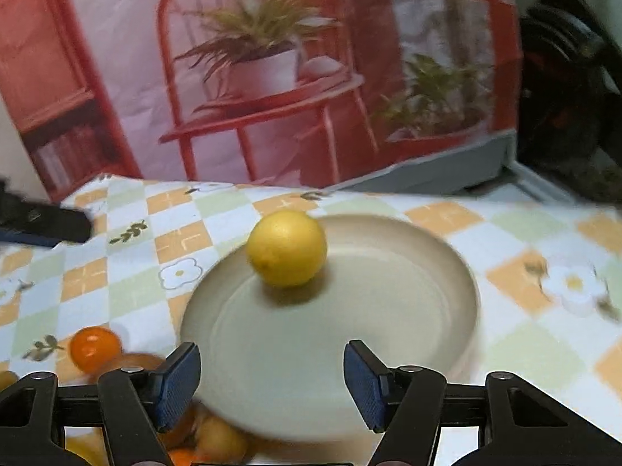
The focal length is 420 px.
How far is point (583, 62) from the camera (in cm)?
77.1
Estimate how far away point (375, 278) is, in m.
0.300
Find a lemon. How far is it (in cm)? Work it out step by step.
Position in the image: (288, 247)
Edges: (254, 271), (322, 225)
Size in pixels = √((322 - 254)² + (271 - 225)²) = 82 px
Actual size ≈ 5.9 cm
Distance from the camera = focal length · actual size / size in pixels = 420 · 5.9 / 82 = 30.2 cm
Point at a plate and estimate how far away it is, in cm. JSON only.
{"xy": [431, 285], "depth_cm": 27.5}
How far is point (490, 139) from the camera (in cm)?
105.4
